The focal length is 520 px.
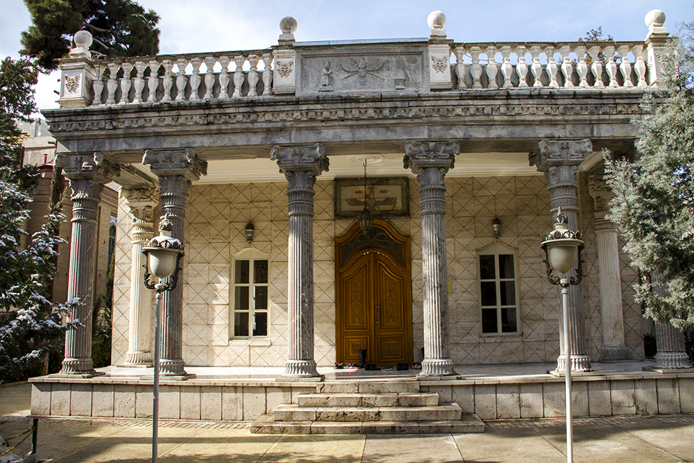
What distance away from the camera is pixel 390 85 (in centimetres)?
853

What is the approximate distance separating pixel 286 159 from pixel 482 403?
4.78 meters

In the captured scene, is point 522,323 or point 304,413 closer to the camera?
point 304,413

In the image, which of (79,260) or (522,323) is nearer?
(79,260)

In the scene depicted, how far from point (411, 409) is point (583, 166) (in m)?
6.13

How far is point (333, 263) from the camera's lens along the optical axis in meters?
11.1

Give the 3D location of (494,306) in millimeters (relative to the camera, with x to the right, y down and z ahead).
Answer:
(3083, 1567, 10922)

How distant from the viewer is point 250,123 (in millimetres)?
8461

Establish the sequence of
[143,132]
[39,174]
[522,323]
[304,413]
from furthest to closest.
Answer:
[39,174]
[522,323]
[143,132]
[304,413]

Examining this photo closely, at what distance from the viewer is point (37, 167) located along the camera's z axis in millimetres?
15891

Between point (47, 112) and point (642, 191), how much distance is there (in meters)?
8.93

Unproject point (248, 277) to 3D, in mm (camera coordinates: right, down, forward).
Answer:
(-2144, 993, 11328)

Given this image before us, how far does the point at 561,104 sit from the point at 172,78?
6425 mm

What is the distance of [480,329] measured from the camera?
10.8m

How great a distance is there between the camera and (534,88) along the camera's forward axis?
326 inches

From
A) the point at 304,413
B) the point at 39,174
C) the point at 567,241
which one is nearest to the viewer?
the point at 567,241

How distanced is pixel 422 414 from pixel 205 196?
687cm

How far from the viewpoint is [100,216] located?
17172 mm

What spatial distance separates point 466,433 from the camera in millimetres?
6973

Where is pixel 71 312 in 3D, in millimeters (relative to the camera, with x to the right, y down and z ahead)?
(-4411, 1291, 8375)

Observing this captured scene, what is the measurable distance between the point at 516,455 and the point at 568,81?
580 cm

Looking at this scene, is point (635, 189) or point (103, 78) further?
point (103, 78)

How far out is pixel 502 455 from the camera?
5996 millimetres
